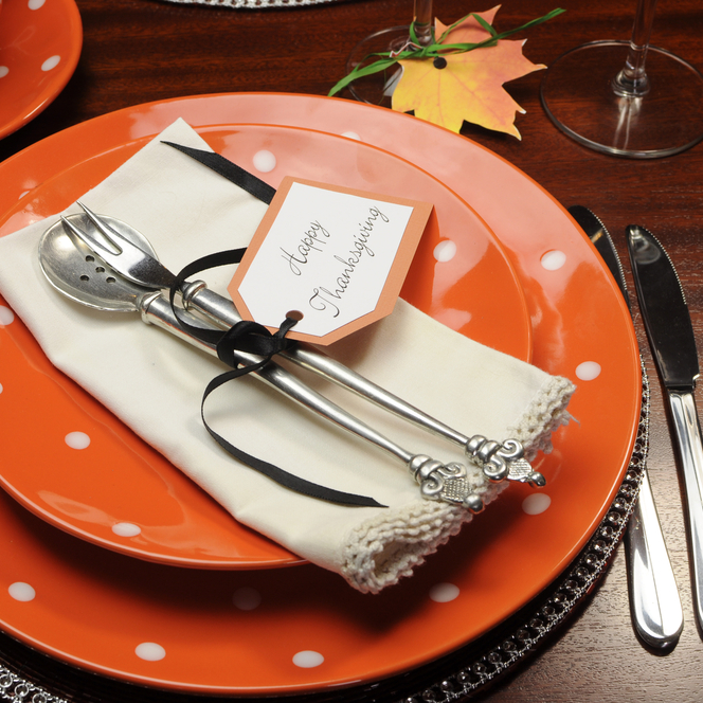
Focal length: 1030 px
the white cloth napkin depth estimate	35.0 centimeters.
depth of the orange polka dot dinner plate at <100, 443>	35.0 centimeters.
